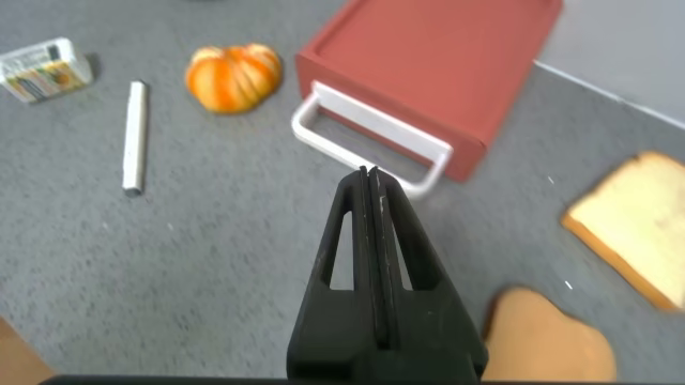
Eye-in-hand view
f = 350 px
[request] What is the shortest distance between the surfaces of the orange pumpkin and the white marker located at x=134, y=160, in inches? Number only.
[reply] 2.1
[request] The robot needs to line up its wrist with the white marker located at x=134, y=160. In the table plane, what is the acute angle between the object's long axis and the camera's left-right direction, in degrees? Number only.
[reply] 79
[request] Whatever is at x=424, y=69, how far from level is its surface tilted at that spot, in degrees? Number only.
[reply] 2
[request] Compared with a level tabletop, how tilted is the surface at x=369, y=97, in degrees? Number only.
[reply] 85
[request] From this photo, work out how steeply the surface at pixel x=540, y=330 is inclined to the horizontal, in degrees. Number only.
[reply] 1
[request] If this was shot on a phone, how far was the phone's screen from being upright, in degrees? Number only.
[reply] 64
